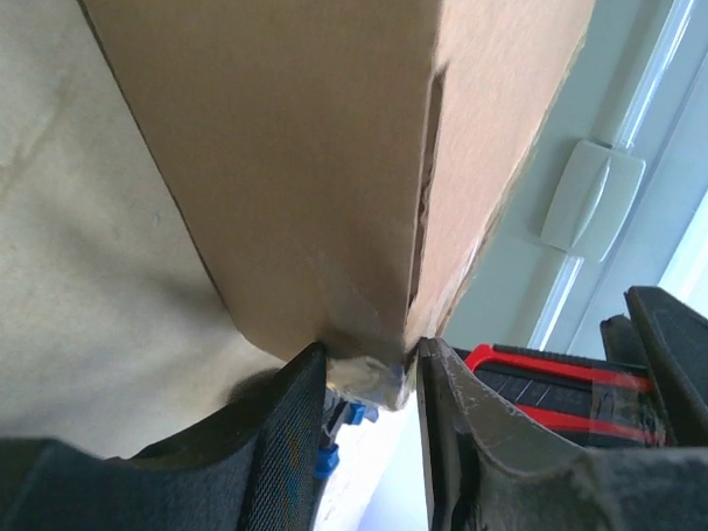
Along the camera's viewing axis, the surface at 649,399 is 6in out.
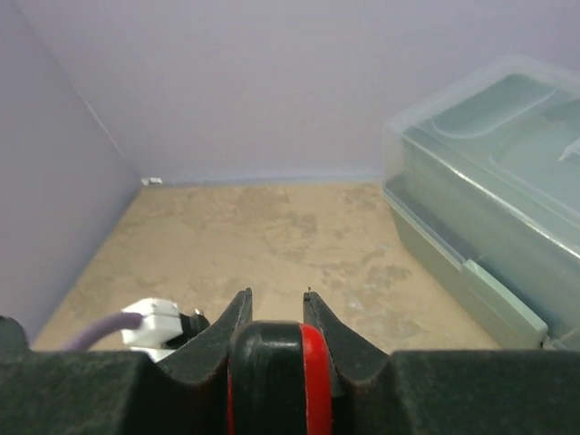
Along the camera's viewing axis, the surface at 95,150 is 32in out.
